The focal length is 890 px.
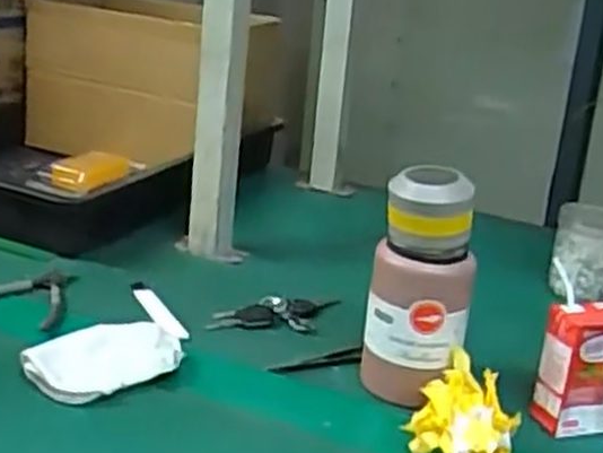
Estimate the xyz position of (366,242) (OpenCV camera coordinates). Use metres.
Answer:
(0.080, 0.019, 1.111)

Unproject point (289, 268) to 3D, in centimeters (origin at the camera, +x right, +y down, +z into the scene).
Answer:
(-1.4, 4.9, 105.7)

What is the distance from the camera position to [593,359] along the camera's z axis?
769 mm

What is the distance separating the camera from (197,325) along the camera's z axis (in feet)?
2.961

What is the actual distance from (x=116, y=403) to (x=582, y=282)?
0.572m

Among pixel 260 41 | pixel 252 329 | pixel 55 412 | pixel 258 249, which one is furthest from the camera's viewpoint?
pixel 260 41

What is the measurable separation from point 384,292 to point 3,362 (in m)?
0.335

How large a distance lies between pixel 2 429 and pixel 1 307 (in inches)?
7.30

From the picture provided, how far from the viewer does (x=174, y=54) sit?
1.221 metres

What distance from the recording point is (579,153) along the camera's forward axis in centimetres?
122.3

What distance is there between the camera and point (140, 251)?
1060mm

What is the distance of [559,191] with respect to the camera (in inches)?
50.11

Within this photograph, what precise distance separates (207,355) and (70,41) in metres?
0.604

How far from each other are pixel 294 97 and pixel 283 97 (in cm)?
1.6

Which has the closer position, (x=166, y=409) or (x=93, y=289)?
(x=166, y=409)

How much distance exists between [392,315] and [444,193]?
0.118m

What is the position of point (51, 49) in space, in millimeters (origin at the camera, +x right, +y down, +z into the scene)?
(-358, -254, 1255)

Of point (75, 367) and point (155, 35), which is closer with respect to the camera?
point (75, 367)

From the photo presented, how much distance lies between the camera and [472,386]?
75.8 cm

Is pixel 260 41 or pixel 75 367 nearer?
pixel 75 367

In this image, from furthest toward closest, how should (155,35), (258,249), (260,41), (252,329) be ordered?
1. (260,41)
2. (155,35)
3. (258,249)
4. (252,329)

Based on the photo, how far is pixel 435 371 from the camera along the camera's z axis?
0.776m

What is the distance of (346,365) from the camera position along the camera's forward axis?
0.854 metres
